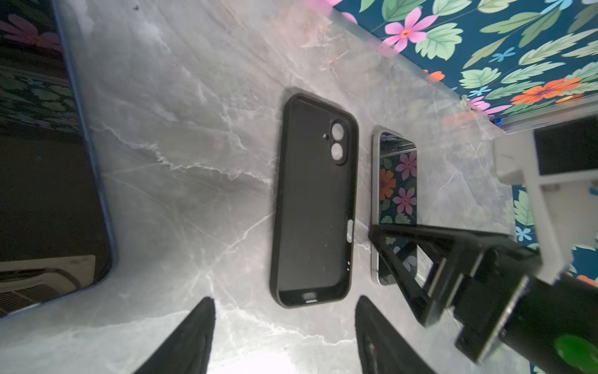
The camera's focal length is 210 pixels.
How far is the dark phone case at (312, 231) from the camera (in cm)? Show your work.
Actual span ≈ 15.9 cm
Opposite edges: (308, 302), (321, 102)
Span in the image = √((321 − 308)² + (302 − 102)²) = 200 px
Depth = focal length × actual span / span in the image = 210 × 15.9 / 200 = 16.7 cm
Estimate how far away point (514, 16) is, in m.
0.253
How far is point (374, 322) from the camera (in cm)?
7.8
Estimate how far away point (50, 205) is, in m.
0.092
